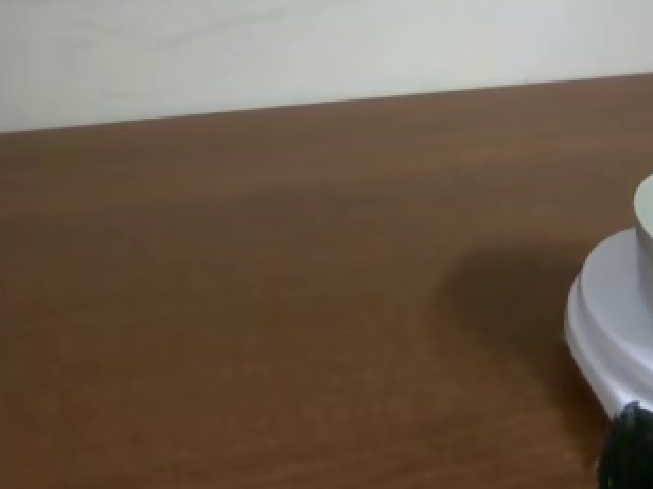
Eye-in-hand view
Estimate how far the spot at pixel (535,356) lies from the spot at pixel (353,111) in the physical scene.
326 mm
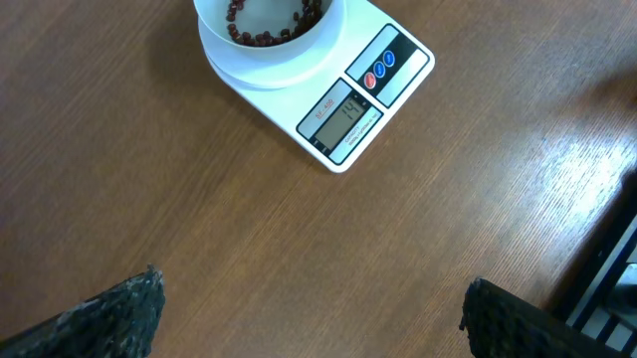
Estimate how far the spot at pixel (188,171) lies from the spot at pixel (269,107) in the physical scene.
107 mm
